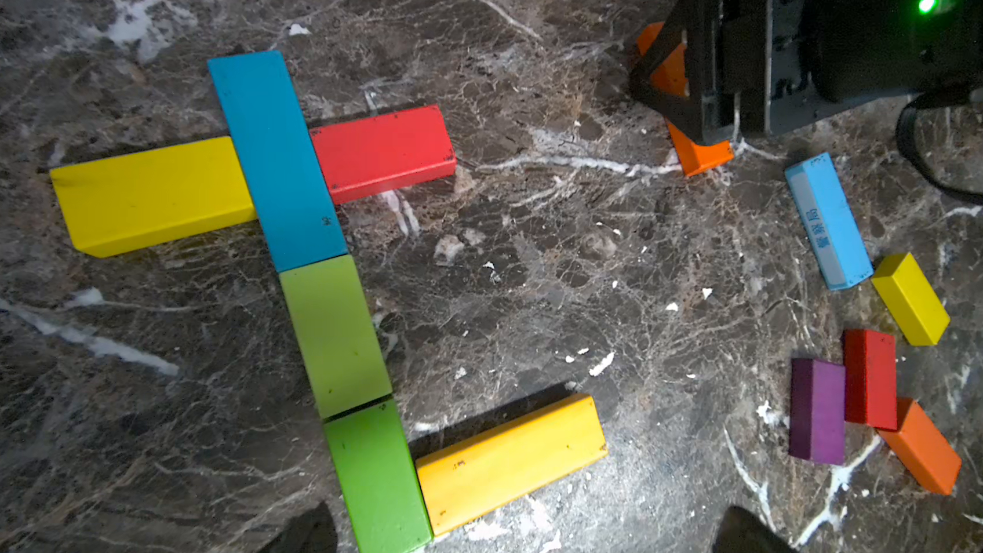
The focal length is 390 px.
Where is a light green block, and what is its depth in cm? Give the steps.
Pixel: (335, 333)
Edges: (314, 264), (357, 406)
Span in the image = √((357 − 314)² + (406 − 264)²) = 148 px
True span ≈ 5.9 cm
Distance = focal length × true span / span in the image = 390 × 5.9 / 148 = 15.5 cm
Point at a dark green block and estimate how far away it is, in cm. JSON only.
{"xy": [380, 484], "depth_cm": 16.4}
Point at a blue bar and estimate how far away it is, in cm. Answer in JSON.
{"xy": [277, 159], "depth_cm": 16.6}
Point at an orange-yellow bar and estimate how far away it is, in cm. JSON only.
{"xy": [510, 464], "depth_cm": 18.1}
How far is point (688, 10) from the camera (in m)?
0.17
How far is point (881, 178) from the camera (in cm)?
31.0
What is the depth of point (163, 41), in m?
0.17
